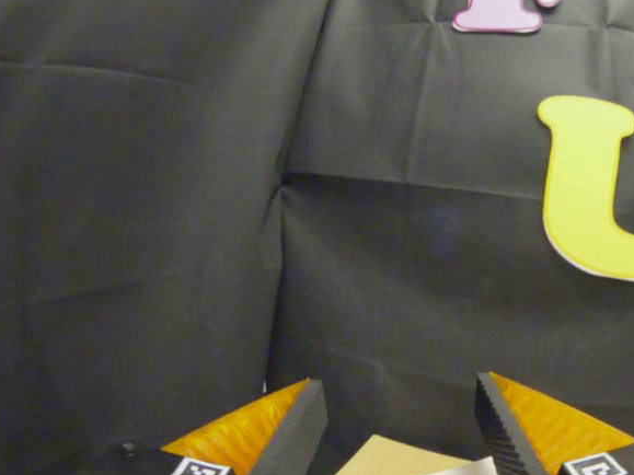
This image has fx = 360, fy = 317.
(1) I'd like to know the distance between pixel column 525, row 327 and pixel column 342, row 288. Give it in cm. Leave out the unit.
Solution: 35.7
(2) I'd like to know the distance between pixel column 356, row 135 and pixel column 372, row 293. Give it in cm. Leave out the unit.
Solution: 35.4
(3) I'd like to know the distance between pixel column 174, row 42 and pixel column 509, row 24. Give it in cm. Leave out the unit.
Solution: 64.1
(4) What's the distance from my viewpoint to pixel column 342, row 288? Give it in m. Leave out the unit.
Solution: 0.684
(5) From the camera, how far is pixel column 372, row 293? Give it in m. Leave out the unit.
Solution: 0.651
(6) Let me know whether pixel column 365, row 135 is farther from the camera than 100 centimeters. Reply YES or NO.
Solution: NO
